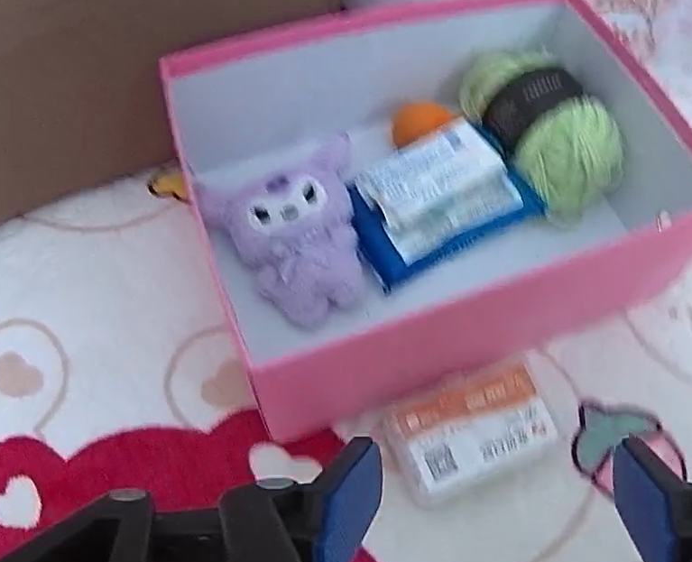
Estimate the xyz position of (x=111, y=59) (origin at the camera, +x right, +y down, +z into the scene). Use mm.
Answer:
(-144, -129, 370)

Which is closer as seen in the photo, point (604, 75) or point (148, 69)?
point (148, 69)

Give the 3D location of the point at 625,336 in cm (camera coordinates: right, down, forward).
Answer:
(17.9, 3.6, 40.6)

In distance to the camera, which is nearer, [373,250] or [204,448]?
[204,448]

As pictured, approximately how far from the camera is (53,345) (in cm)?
39.5

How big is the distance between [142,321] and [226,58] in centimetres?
16.5

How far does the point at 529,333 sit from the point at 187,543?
0.306 metres

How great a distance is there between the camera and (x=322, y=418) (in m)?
0.358

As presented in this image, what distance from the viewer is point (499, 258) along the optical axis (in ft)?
1.412

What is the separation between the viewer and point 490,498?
14.04 inches

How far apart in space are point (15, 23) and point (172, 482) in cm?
27.0

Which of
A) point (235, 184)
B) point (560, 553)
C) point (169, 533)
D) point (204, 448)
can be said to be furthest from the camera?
point (235, 184)

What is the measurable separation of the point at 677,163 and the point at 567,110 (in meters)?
0.078

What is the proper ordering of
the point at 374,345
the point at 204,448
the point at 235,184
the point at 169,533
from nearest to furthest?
the point at 169,533
the point at 374,345
the point at 204,448
the point at 235,184

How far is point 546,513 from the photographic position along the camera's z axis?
0.350 metres

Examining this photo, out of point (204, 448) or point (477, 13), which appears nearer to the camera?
point (204, 448)

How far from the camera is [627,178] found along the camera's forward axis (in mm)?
428

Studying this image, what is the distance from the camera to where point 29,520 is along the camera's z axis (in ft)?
1.121

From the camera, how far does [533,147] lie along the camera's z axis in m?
0.413

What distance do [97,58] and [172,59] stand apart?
0.048m

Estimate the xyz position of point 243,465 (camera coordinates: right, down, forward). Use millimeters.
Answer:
(-60, 101, 364)

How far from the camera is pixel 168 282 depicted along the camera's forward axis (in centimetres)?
41.9

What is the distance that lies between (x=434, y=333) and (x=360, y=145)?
204mm
